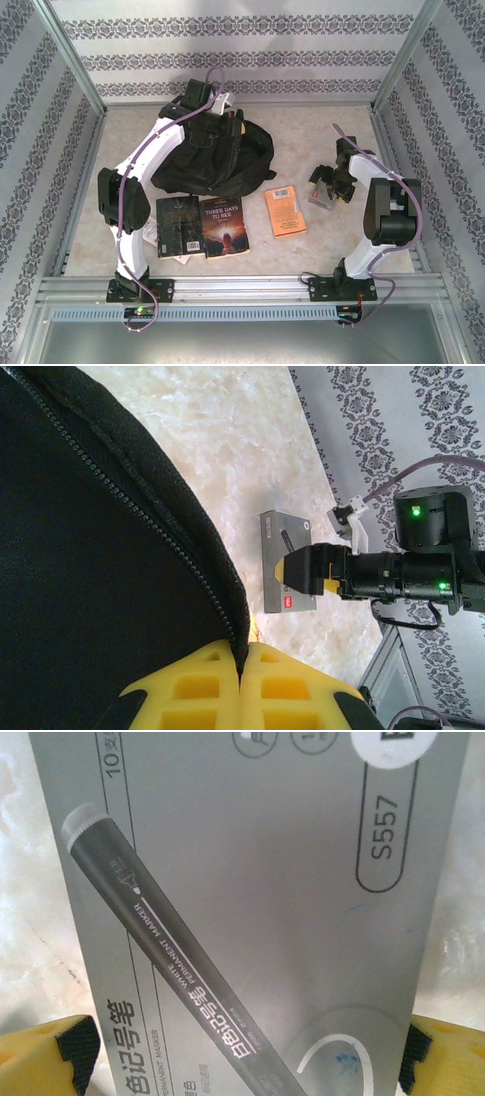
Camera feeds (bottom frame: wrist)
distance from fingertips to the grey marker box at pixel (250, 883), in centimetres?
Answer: 5.2 cm
